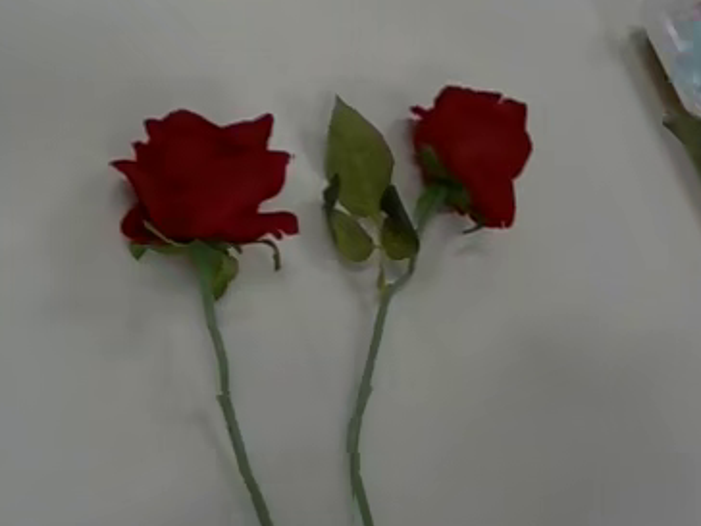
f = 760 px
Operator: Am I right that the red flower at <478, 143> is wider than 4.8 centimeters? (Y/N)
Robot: Y
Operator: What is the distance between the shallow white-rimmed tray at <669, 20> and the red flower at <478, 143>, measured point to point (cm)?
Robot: 32.8 centimeters
